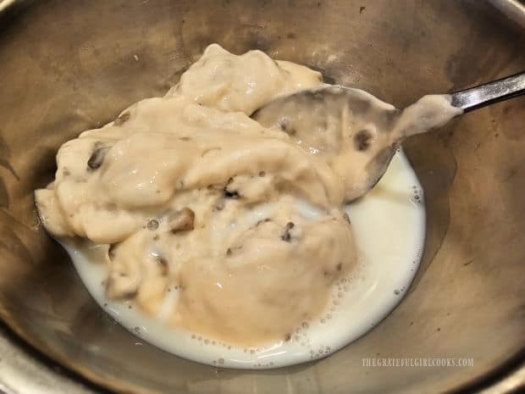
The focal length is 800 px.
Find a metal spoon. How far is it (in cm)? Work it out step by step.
Location: (371, 123)
Edge pixels: (264, 125), (523, 92)
Size in the image = sqrt((523 - 264)**2 + (125 - 92)**2) = 261 px
Actual size ~ 9.5 cm
Distance from the camera = focal length * actual size / size in the image = 800 * 9.5 / 261 = 29.1 cm
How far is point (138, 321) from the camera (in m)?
0.269
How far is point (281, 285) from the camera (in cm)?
26.0
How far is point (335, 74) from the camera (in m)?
0.331
